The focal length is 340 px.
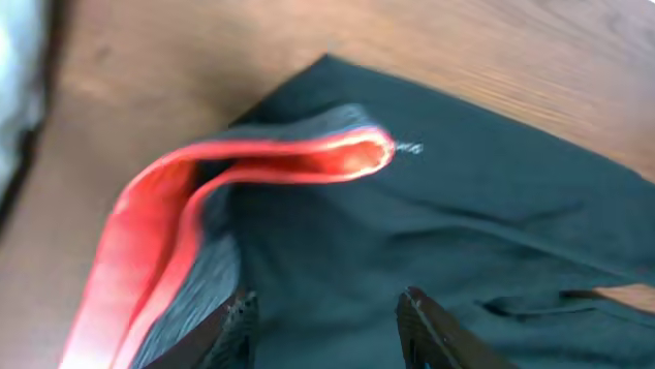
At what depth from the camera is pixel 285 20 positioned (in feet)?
0.893

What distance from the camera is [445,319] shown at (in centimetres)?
7.1

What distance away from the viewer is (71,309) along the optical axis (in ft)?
0.587

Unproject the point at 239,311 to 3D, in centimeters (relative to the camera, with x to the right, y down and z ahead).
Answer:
(-2.1, 3.0, 7.8)

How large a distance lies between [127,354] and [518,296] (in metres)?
0.293

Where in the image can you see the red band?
[256,165]

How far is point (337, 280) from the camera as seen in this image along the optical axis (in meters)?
0.231

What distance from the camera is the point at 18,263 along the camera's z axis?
6.94 inches

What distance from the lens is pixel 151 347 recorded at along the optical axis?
0.185 metres

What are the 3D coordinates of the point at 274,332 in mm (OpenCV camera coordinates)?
(-33, 93, 210)

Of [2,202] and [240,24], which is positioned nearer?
[2,202]

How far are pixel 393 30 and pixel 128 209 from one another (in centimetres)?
26.4

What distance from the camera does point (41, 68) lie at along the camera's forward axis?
0.193 meters

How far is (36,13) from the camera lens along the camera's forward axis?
6.99 inches

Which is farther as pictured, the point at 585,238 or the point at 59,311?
the point at 585,238

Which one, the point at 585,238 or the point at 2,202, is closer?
the point at 2,202

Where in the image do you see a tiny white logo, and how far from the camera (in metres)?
(410, 146), 0.284 metres

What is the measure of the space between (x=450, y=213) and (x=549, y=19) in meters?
0.310

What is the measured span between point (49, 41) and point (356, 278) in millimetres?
249
